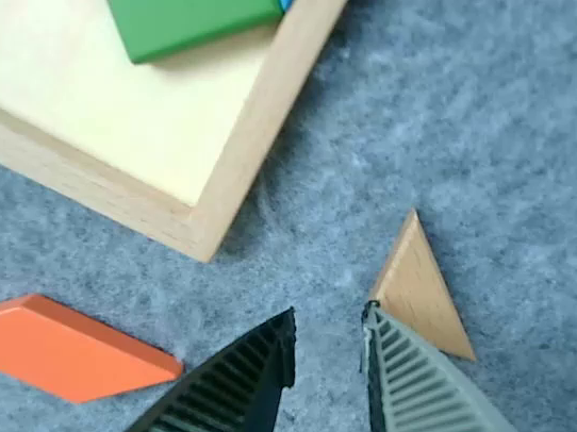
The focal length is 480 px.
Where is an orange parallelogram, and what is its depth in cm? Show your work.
Pixel: (68, 346)
Edges: (56, 395), (88, 317)
Size in the image = sqrt((88 - 56)^2 + (395 - 317)^2) = 84 px
Real size ≈ 2.6 cm
Distance from the camera = focal length * real size / size in the image = 480 * 2.6 / 84 = 14.9 cm
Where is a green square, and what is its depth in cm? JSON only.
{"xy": [190, 21], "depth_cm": 10.3}
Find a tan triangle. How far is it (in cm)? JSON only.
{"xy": [418, 285], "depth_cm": 12.6}
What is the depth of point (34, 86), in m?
0.118
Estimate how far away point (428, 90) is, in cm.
11.5
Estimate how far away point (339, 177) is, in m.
0.124
